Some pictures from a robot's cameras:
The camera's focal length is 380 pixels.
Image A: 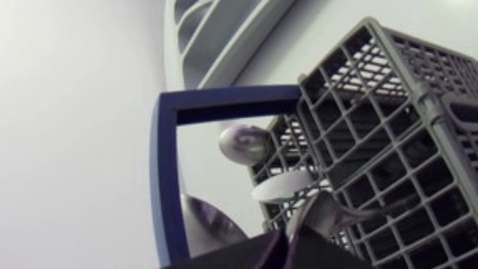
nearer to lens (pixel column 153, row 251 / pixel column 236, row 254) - pixel column 236, row 254
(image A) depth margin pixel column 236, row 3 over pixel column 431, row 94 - 349 mm
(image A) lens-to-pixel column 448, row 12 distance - 246 mm
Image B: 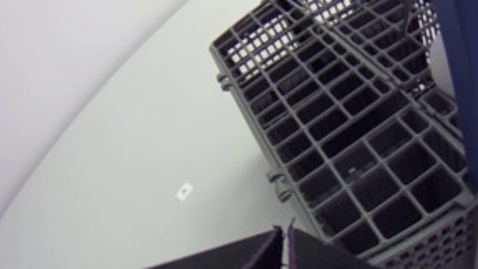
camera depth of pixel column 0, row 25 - 527 mm
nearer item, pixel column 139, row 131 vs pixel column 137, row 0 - pixel column 139, row 131
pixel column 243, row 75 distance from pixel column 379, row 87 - 95 mm
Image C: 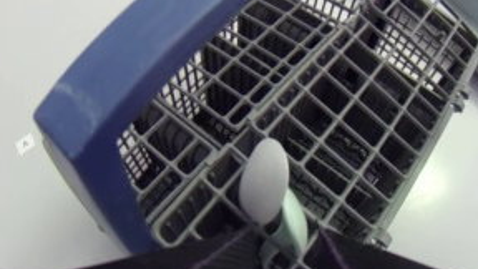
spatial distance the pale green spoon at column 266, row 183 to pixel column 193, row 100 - 67 mm
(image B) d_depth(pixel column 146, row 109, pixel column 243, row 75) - 281 mm
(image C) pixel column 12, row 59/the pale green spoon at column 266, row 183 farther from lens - pixel column 12, row 59
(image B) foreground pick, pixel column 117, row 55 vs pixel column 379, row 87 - pixel column 379, row 87
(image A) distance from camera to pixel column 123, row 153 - 746 mm
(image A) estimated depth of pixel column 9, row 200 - 591 mm
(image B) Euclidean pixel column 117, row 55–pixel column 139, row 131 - 256 mm
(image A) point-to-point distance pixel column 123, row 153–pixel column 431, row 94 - 684 mm
